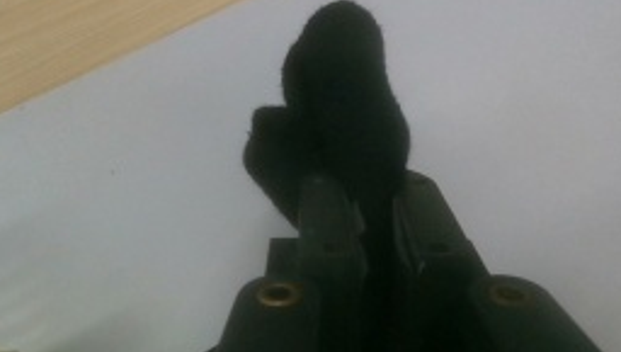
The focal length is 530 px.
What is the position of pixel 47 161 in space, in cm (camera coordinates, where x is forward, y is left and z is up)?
(31.1, 15.6, 0.9)

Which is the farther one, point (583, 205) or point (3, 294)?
point (583, 205)

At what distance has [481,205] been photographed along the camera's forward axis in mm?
317

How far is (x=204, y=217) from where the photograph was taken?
307mm

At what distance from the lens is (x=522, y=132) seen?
1.083ft

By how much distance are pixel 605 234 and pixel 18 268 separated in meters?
0.344

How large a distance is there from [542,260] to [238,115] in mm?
202

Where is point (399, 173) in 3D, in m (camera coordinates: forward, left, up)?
(0.112, -0.019, 0.000)

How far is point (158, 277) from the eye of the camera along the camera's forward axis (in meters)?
0.298

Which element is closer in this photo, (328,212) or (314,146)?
(328,212)

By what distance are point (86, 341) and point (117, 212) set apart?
0.073 m

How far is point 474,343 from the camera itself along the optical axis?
0.227 feet

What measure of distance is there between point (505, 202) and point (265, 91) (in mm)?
162

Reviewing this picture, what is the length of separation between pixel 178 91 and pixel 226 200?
0.248 ft

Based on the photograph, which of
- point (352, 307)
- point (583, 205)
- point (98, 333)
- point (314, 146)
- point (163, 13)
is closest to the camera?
point (352, 307)

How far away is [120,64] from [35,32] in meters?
0.078

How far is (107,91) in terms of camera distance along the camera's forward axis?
1.063 ft

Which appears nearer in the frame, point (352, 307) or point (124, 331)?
point (352, 307)

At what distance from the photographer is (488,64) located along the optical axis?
34.1 cm

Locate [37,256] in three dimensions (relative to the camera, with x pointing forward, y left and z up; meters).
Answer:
(0.298, 0.155, -0.045)

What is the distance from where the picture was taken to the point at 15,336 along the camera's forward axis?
0.287 metres

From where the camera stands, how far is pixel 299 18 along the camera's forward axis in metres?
0.342

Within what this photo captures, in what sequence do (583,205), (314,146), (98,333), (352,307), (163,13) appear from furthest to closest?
(163,13)
(583,205)
(98,333)
(314,146)
(352,307)
